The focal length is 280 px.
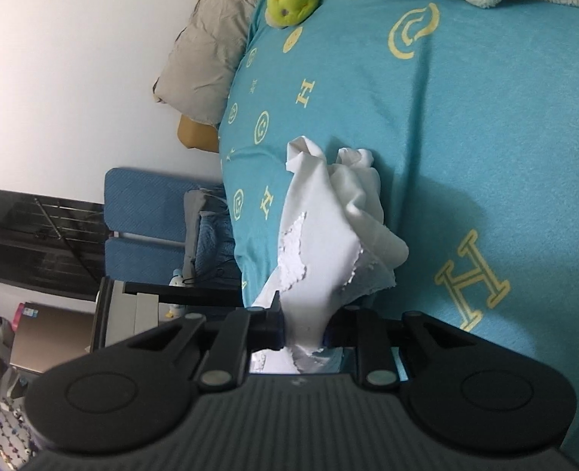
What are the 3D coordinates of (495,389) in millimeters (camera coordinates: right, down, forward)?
(45, 34, 43)

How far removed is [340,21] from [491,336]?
1.440 feet

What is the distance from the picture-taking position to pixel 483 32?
13.2 centimetres

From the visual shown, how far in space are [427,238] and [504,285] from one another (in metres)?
0.066

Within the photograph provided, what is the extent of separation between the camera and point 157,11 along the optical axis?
0.829 metres

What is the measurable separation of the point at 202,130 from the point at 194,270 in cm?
59.3

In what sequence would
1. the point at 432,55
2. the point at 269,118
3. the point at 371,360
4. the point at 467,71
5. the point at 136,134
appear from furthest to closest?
the point at 136,134 > the point at 269,118 > the point at 432,55 > the point at 467,71 > the point at 371,360

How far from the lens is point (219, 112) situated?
40.28 inches

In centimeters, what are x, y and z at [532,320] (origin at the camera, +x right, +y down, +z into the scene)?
(12.4, 4.5, 10.0)

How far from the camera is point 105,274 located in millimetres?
1667

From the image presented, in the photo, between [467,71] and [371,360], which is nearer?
[371,360]

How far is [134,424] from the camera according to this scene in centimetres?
3.8

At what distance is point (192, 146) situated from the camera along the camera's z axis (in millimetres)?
1164

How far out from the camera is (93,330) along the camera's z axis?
24.64 inches

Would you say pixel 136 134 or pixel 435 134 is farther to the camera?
pixel 136 134

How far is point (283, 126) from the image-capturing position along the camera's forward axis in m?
0.443

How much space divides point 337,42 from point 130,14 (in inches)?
44.51

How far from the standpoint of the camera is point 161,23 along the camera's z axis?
87.0 centimetres

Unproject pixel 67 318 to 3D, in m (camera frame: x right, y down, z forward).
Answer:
(-1.711, 0.644, 1.606)

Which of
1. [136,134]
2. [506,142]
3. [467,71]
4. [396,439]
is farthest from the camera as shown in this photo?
[136,134]

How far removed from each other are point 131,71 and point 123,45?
0.466 feet

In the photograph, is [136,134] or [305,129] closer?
[305,129]

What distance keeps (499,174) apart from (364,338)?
0.132 meters
